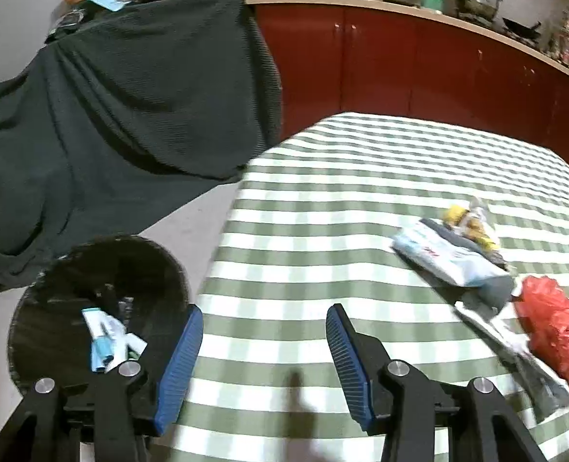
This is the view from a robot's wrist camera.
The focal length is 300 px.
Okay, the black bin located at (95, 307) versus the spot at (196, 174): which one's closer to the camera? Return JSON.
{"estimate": "black bin located at (95, 307)"}
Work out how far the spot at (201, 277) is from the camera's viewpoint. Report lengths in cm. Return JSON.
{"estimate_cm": 92.5}
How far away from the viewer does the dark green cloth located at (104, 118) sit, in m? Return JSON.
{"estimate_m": 1.106}
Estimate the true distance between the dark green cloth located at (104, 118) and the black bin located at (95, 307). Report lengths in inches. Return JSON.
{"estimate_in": 45.1}
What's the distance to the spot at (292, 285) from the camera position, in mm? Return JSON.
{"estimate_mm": 192}
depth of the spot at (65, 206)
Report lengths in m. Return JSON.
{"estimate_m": 1.087}
